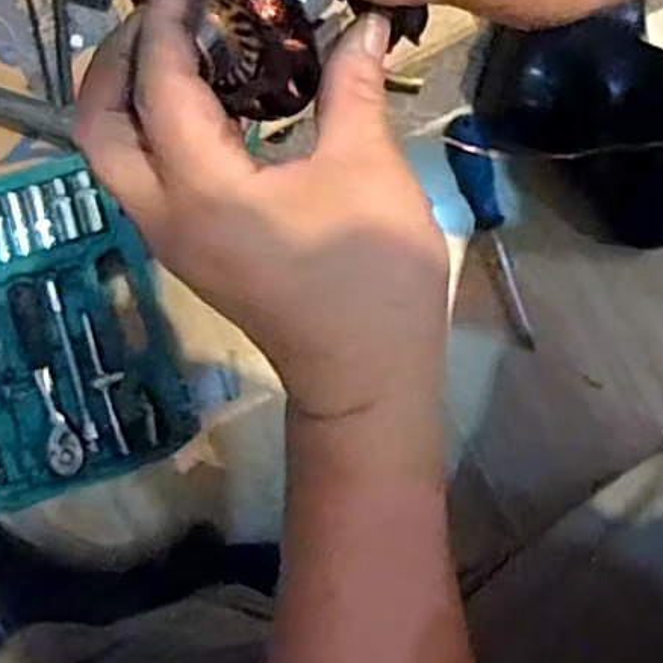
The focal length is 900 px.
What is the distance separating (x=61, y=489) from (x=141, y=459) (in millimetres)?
65

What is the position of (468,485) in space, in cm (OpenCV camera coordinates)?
(10.5, 11.5, 73.2)

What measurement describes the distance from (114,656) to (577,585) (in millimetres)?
187

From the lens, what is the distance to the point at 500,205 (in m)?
0.76

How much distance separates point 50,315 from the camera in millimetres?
721

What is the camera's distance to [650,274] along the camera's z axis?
30.34 inches

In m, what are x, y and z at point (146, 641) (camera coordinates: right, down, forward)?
(-0.077, 0.124, 0.387)

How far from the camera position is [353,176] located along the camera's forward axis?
0.26m

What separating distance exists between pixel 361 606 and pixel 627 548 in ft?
0.52

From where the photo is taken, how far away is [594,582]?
0.39 metres

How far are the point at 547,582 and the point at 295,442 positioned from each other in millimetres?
161

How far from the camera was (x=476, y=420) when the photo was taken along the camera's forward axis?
74.6cm

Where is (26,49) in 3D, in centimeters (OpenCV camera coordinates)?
(-26.4, -24.4, 73.8)

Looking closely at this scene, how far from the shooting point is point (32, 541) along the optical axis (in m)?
0.71

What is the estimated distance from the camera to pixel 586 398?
76.1cm

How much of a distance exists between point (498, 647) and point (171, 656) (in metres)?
0.13

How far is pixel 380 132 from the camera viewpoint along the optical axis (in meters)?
0.26

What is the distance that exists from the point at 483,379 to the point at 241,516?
0.730 ft
